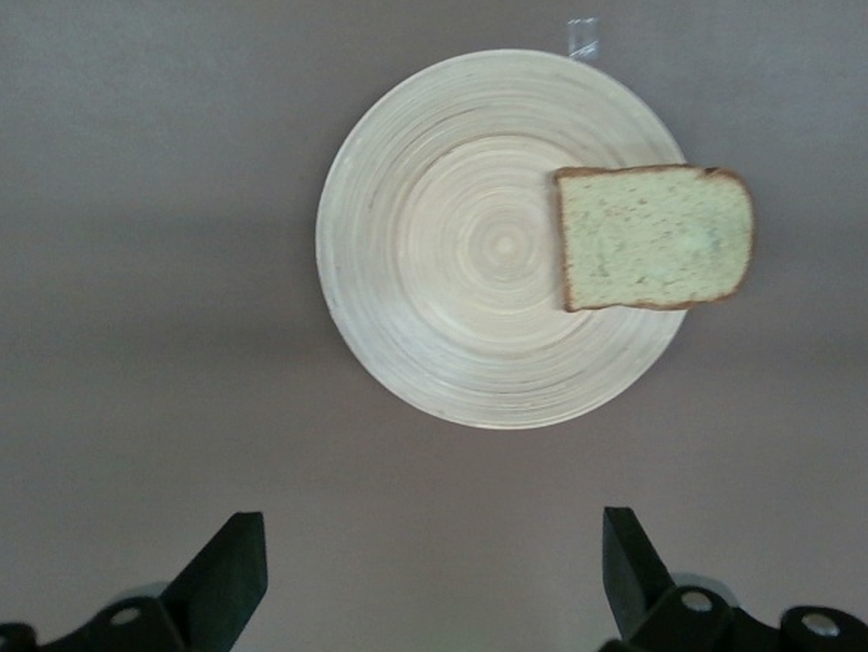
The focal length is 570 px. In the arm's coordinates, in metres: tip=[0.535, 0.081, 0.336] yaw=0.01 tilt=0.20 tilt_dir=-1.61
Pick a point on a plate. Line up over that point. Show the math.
Plate: pixel (441, 239)
Where the gripper would land: (464, 265)
Gap right in the picture ≈ -0.019 m
Gap up in the picture ≈ 0.022 m
Picture right, in the arm's axes = (cos(yaw), sin(yaw)) = (cos(0.01), sin(0.01)) = (1.000, 0.010)
Picture up, in the arm's axes = (-sin(yaw), cos(yaw)) = (-0.010, 1.000)
Move = gap right * picture right + gap up * picture up = -0.019 * (1.000, 0.010) + 0.022 * (-0.010, 1.000) = (-0.019, 0.022) m
Goal = tip + move = (0.535, 0.081) + (-0.019, 0.022) = (0.516, 0.103) m
Length of the move = sqrt((-0.019)^2 + 0.022^2) = 0.029 m
Lined up already (within 0.02 m)? 0.029 >= 0.02, so no
